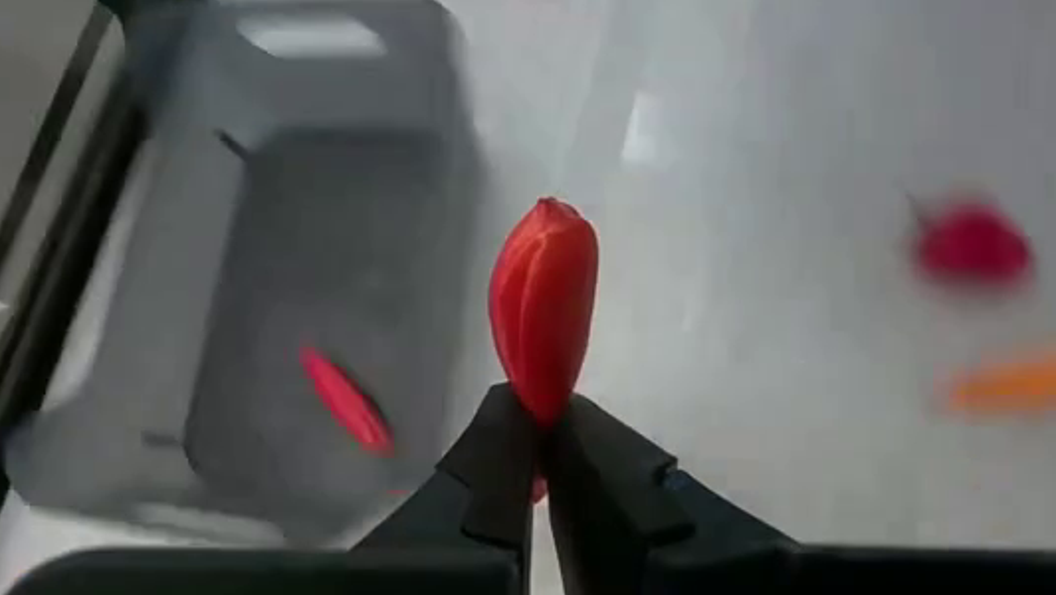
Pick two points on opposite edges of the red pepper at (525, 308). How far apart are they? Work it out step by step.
True span ≈ 1.6 cm
Endpoints: (489, 302), (589, 319)
Apparent span = √((589 - 489)² + (319 - 302)²) = 101 px
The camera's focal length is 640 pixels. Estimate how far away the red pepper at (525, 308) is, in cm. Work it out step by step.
Distance from the camera = focal length · true span / apparent span = 640 · 1.6 / 101 = 10.1 cm
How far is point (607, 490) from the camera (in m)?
0.070
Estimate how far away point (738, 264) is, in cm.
25.7
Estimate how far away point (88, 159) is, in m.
0.334
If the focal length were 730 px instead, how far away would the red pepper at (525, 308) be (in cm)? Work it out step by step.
Distance from the camera = focal length · true span / apparent span = 730 · 1.6 / 101 = 11.6 cm
